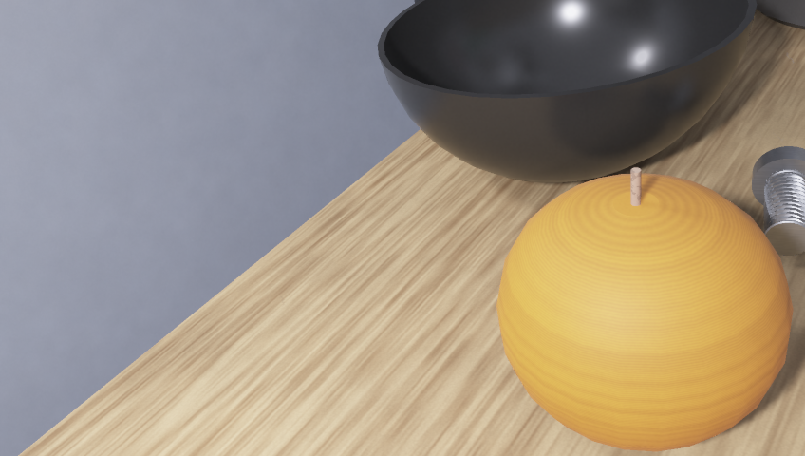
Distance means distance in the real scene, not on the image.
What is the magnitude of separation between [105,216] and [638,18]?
0.48m

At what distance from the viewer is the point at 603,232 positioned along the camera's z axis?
0.18 metres

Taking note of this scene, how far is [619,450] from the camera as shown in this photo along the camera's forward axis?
21.5 centimetres

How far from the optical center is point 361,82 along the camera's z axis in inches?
34.18

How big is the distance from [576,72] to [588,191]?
0.21m

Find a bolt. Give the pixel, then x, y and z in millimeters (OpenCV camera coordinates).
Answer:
(782,198), at (139, -11, 266)

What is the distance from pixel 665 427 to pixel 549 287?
0.04m

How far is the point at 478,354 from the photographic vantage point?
25.7cm

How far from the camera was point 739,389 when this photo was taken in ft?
0.58

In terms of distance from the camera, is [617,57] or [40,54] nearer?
[617,57]

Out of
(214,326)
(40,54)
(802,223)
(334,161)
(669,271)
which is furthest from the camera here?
(334,161)

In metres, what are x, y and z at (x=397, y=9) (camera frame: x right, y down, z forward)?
(-0.006, -0.268, 0.889)

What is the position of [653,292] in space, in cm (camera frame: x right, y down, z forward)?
(6.0, 1.5, 17.2)

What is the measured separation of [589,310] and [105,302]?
0.58m

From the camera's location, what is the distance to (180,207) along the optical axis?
0.70m

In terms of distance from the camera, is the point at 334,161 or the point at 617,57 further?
the point at 334,161

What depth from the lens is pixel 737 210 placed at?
192mm

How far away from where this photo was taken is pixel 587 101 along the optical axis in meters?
0.26
